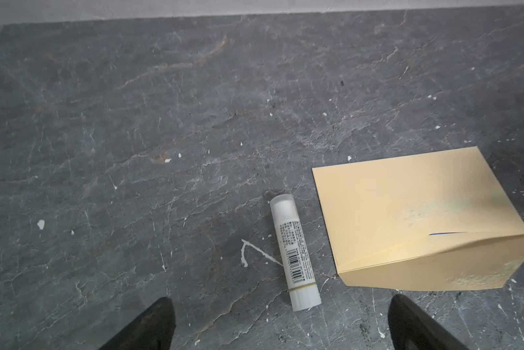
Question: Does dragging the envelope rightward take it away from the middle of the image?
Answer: Yes.

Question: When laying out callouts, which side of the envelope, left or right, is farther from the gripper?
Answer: Right.

